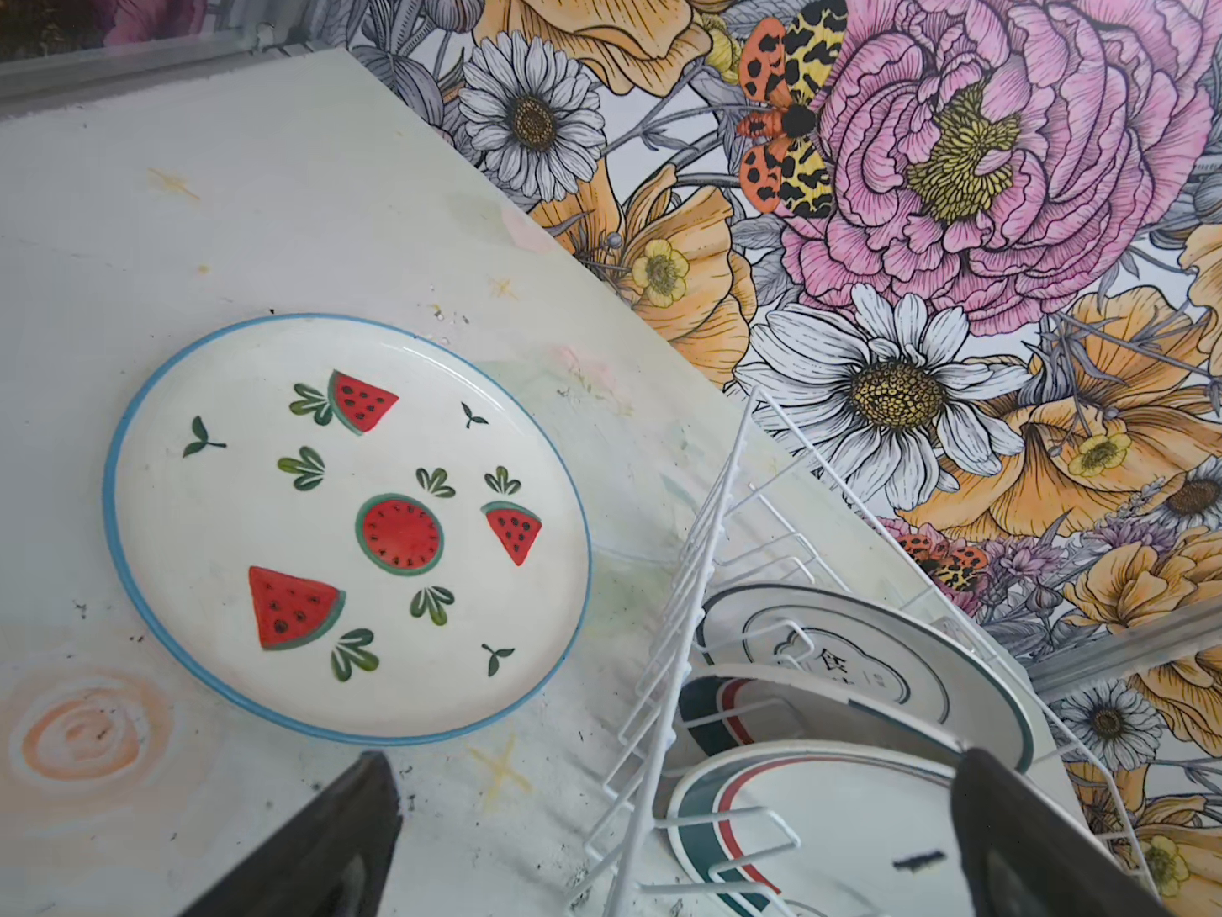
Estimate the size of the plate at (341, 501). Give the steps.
Real size: about 19.8 cm
Opposite edges: (255, 713), (439, 346)
Size in pixels = sqrt((439 - 255)^2 + (713 - 346)^2) = 411 px
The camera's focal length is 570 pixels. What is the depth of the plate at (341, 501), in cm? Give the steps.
Depth = focal length * real size / size in pixels = 570 * 19.8 / 411 = 27.5 cm
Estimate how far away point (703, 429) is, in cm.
55.4
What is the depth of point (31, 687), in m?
0.171
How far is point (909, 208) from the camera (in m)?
0.523
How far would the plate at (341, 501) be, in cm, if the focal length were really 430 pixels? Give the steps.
Depth = focal length * real size / size in pixels = 430 * 19.8 / 411 = 20.7 cm
